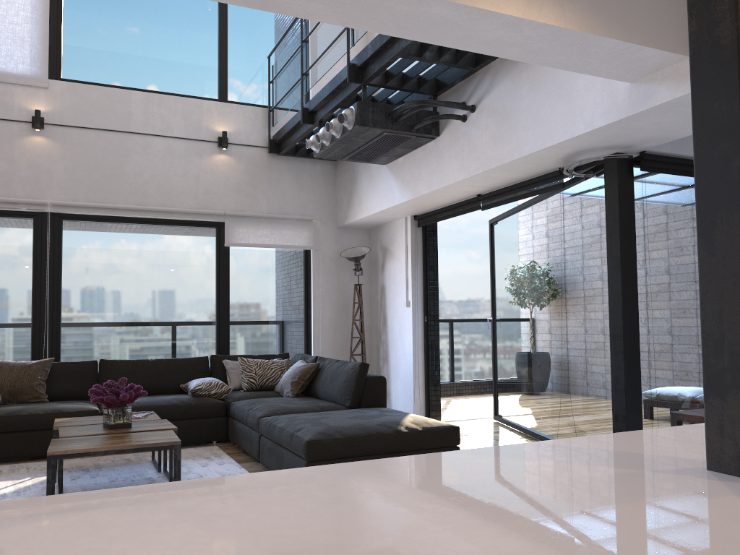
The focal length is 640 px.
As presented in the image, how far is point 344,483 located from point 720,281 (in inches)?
29.1

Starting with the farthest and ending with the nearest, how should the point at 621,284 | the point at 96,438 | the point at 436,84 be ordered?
the point at 436,84
the point at 621,284
the point at 96,438

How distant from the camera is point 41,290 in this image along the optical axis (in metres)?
5.90

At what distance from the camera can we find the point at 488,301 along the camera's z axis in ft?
145

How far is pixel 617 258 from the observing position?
4.09 metres

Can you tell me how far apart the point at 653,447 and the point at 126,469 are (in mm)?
3870

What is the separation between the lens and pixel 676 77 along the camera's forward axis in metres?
3.11

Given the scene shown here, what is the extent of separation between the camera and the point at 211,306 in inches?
260

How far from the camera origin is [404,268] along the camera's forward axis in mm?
6511

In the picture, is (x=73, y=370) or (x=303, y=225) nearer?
(x=73, y=370)

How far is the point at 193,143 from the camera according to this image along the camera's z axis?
653 cm

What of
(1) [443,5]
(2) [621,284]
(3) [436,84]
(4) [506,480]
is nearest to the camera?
(4) [506,480]

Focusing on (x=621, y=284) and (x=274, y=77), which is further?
(x=274, y=77)

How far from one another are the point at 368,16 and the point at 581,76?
1.65 metres

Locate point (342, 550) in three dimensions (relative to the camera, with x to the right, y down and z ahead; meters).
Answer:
(-0.03, 0.31, 0.76)

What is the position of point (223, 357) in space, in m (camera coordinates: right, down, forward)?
(-1.39, 0.66, 6.08)

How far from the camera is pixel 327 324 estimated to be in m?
7.03

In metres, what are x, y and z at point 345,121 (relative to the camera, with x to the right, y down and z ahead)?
(-0.18, -1.26, 4.89)

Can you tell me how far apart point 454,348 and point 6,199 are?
574 cm

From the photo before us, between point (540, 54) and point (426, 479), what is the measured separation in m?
2.47

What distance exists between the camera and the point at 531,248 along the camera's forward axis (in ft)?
18.3

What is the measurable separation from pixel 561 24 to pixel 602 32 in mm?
227

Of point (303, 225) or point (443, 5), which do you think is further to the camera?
point (303, 225)
